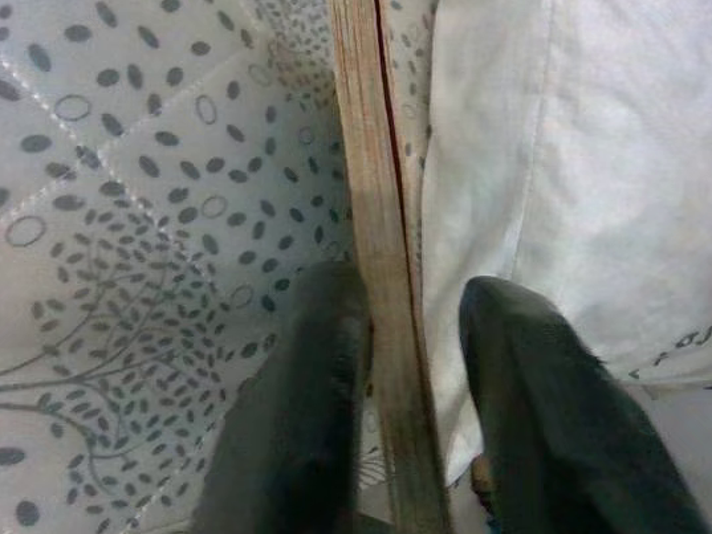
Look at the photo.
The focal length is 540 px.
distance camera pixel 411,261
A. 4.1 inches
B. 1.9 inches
A

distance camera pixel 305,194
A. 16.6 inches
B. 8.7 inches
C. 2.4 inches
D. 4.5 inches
B

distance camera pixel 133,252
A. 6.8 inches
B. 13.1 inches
A

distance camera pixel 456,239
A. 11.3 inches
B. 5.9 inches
A

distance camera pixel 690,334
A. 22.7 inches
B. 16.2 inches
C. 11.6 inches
C

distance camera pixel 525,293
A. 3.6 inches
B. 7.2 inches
A

